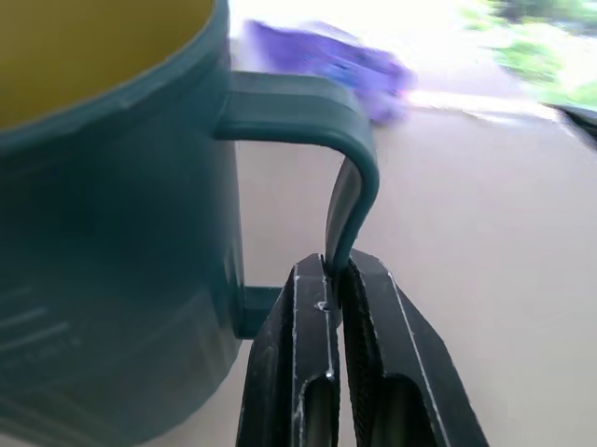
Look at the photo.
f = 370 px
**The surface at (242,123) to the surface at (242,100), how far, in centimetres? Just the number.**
0.5

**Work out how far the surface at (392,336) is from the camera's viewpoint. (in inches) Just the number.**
2.5

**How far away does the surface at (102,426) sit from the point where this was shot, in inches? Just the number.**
3.5

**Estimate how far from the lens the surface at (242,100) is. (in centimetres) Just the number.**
6.3

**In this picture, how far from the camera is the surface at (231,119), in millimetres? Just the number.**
61

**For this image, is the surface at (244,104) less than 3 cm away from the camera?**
no

